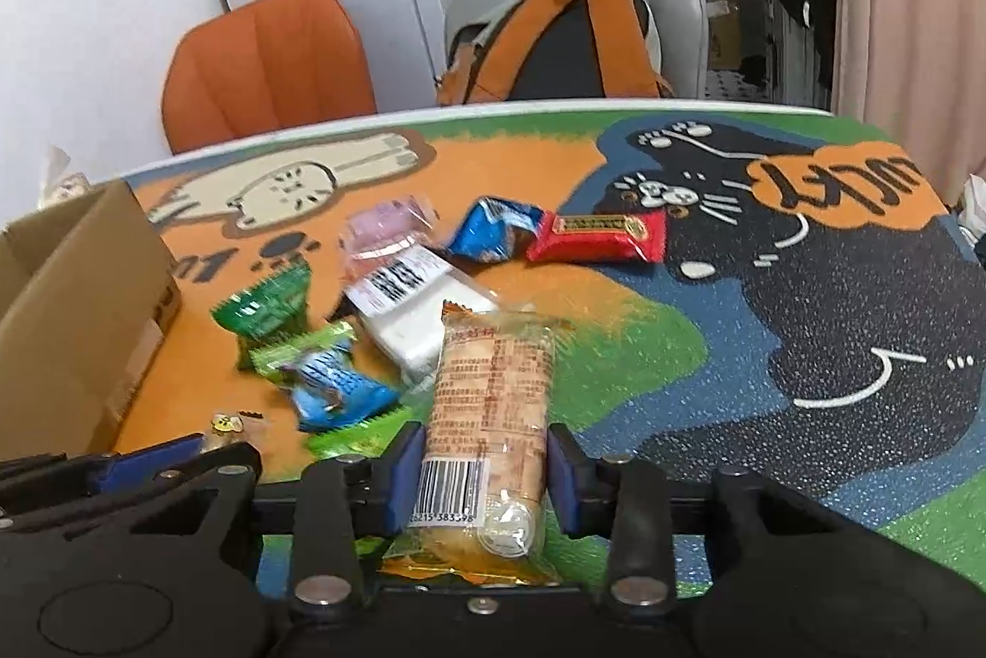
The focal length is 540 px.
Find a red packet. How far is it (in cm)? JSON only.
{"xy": [605, 237], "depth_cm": 27.1}
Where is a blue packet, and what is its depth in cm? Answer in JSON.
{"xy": [493, 227], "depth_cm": 28.7}
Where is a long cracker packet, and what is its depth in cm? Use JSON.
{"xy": [477, 518], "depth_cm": 12.0}
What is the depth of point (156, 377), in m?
0.286
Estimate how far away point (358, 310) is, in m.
0.250
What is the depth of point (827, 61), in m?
1.251
